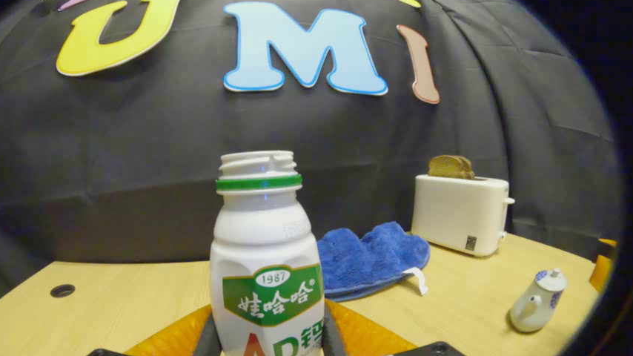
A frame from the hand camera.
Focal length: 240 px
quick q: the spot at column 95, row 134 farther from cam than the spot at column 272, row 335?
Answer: yes
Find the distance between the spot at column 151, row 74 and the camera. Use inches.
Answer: 11.5 in
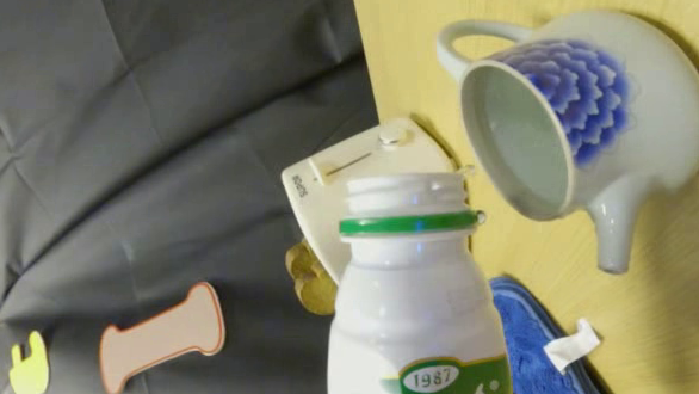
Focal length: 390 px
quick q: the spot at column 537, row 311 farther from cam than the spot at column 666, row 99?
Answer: yes
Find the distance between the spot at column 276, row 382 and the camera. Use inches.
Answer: 18.5 in
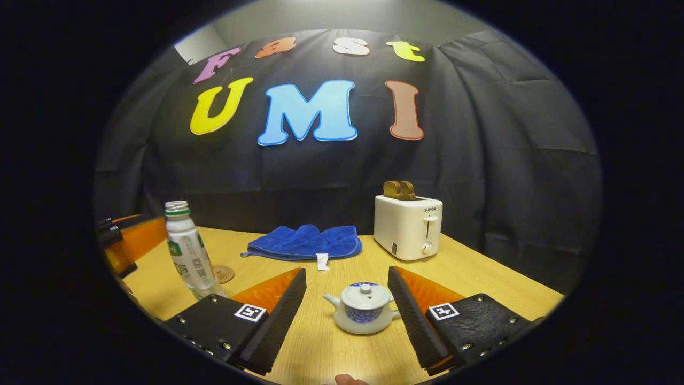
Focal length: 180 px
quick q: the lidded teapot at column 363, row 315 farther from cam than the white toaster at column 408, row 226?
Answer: no
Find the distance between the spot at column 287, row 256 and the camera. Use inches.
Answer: 15.7 in
